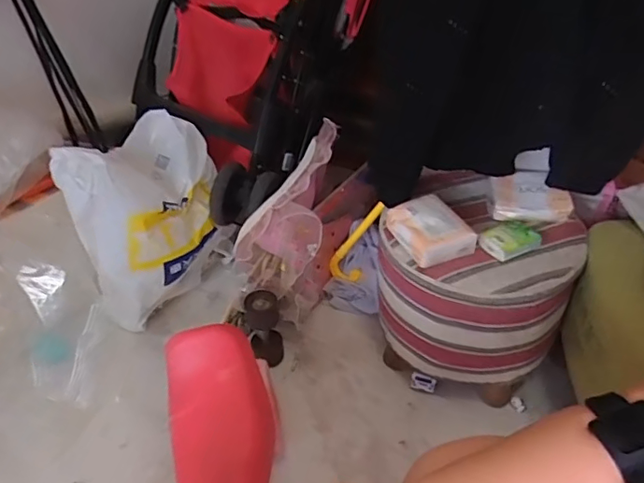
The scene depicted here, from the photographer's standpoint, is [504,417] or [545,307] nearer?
[545,307]

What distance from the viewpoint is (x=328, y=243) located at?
1.067 meters

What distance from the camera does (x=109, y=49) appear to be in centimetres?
129.6

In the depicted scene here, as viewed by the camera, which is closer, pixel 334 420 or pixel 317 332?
pixel 334 420

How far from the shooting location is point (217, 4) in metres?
1.155

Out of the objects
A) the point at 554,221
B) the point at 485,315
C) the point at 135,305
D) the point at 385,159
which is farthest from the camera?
the point at 385,159

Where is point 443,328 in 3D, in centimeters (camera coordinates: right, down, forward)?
(17.8, 12.8, 77.0)

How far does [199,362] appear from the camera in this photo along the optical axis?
24.34 inches

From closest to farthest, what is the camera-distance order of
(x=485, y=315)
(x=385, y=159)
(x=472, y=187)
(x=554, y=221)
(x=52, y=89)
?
1. (x=485, y=315)
2. (x=554, y=221)
3. (x=472, y=187)
4. (x=52, y=89)
5. (x=385, y=159)

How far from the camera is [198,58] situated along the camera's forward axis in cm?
114.9

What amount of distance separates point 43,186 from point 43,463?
0.485 metres

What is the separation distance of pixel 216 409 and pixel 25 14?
874mm

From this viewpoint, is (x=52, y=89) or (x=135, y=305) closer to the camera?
(x=135, y=305)

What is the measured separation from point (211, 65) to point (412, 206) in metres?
0.614

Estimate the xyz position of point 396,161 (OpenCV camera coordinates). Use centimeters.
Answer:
(20.1, -21.4, 143.9)

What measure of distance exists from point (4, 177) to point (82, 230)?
14.1 centimetres

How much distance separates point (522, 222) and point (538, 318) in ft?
0.481

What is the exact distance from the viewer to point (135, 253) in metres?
0.929

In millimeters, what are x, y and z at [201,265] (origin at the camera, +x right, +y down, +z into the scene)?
(-261, 54, 1135)

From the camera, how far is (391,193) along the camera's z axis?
1.072 metres

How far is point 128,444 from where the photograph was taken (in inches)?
33.49

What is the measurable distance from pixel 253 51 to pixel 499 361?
741 mm

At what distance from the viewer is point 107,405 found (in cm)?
89.6
